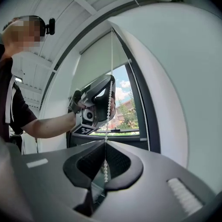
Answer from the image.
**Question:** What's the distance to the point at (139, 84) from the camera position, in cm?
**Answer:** 30.0 cm

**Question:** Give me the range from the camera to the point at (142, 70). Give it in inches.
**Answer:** 11.5 in

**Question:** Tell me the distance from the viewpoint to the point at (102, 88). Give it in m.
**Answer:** 0.163 m

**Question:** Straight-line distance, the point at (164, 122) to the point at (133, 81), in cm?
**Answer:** 27.1 cm

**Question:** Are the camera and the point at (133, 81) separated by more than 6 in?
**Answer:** yes

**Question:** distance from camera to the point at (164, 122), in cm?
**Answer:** 20.9 cm

